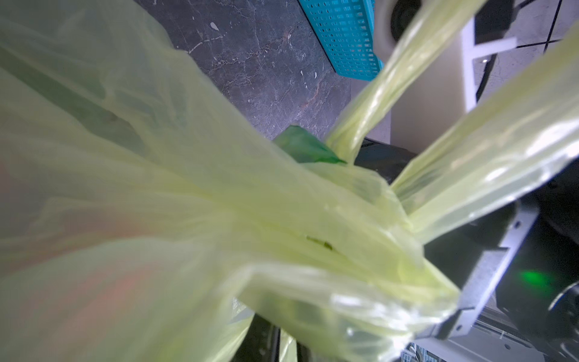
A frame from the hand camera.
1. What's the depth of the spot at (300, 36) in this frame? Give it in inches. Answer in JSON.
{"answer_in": 12.3}
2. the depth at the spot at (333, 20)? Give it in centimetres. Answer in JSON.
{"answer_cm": 30.0}
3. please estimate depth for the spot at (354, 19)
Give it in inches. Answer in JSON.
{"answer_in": 11.1}
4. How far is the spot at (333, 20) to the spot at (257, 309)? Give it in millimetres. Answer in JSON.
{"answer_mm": 353}
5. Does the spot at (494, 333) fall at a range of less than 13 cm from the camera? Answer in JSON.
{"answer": false}
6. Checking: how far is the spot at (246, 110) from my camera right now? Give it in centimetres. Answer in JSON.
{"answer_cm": 24.3}
